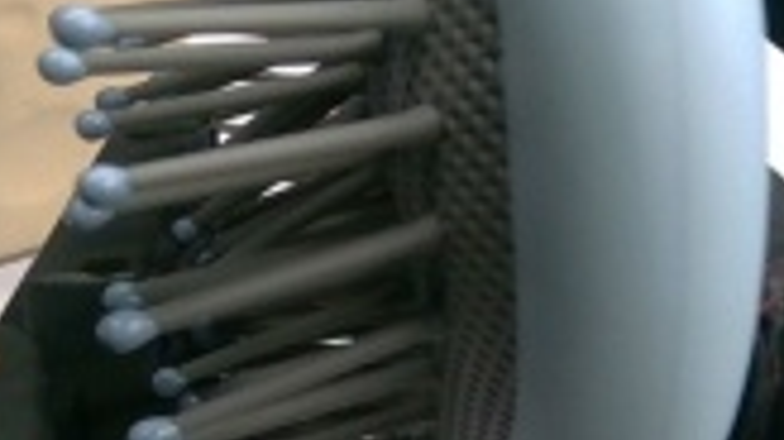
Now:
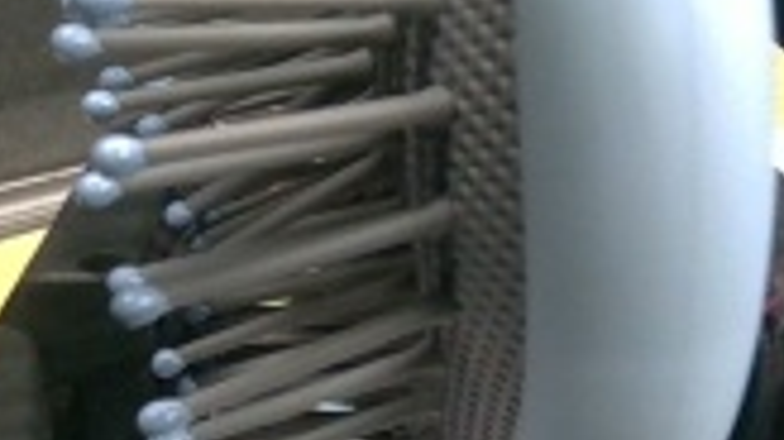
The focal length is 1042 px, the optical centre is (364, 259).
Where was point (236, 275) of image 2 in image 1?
moved
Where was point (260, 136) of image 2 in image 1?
moved
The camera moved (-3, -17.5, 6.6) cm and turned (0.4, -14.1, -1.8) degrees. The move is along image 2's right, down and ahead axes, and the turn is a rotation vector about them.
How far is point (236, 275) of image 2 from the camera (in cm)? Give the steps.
Same point in image 1: it moved, so can't triangulate
Depth ≈ 8.0 cm
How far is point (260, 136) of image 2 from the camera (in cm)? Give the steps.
Same point in image 1: it moved, so can't triangulate
Depth ≈ 7.5 cm
